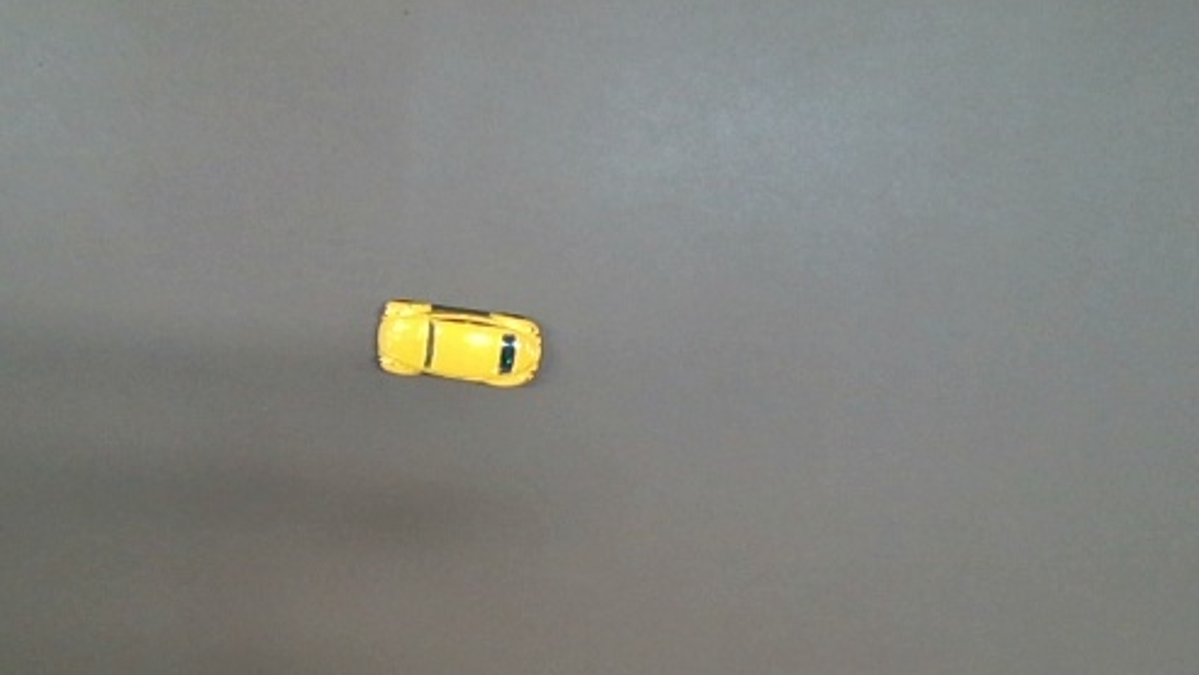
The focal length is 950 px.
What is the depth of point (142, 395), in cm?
65.8
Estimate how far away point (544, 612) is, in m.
0.67
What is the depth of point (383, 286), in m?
0.63
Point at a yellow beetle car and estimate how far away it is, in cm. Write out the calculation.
Position in the image: (422, 339)
Edge pixels: (378, 334), (542, 355)
Size in pixels = sqrt((542 - 378)^2 + (355 - 334)^2) = 165 px
Actual size: about 10.8 cm
Depth = focal length * actual size / size in pixels = 950 * 10.8 / 165 = 62.2 cm
